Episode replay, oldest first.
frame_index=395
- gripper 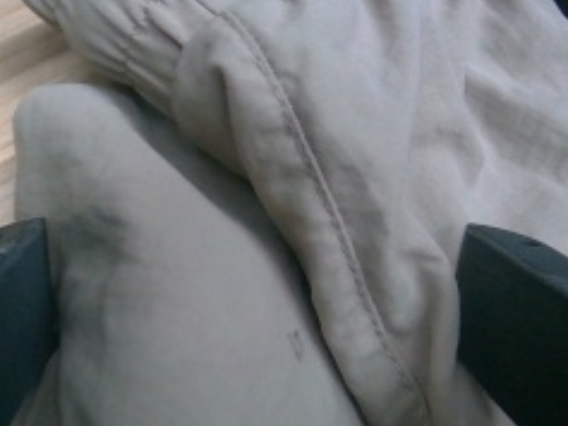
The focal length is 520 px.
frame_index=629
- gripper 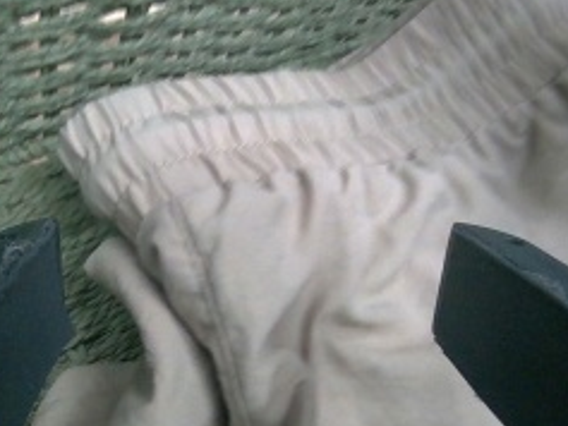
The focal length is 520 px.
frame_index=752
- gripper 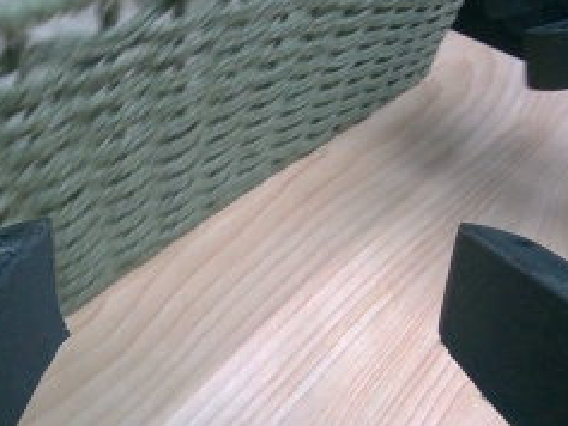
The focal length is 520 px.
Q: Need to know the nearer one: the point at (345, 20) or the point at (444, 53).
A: The point at (345, 20)
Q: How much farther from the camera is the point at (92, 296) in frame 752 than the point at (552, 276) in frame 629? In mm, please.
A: 109 millimeters
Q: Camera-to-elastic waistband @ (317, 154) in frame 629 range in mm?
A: Roughly 152 millimeters
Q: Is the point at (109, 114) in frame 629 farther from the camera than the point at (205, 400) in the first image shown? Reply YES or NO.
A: YES
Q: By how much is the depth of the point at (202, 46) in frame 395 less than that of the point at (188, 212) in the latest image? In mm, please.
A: 135 millimeters
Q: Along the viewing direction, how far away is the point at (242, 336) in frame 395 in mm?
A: Roughly 79 millimeters
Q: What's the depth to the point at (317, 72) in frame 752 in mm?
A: Roughly 243 millimeters
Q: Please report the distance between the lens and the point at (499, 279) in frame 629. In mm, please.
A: Roughly 88 millimeters
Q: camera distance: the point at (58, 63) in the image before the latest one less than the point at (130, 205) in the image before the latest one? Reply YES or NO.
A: NO
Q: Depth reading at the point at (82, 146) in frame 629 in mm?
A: Roughly 133 millimeters
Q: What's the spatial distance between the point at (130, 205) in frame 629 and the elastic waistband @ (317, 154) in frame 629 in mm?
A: Roughly 57 millimeters
